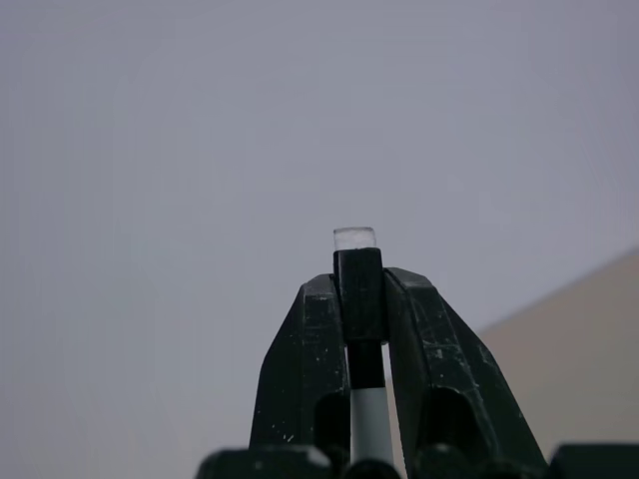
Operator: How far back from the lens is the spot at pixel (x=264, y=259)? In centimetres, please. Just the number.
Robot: 59.7
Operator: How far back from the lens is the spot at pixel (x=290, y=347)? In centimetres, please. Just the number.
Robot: 7.0
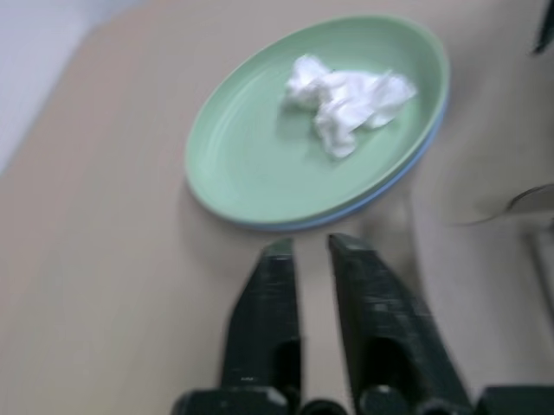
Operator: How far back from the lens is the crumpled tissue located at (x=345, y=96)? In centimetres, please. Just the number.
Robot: 23.5
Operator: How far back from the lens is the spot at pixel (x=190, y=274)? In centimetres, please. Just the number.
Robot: 23.3
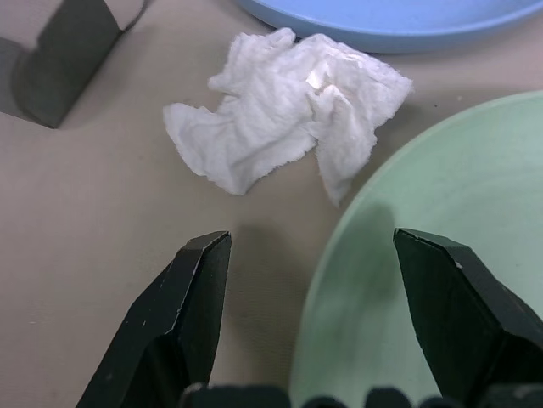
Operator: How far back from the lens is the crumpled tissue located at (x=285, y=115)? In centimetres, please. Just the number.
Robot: 10.5
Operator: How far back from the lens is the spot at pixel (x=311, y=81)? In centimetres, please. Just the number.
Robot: 10.6
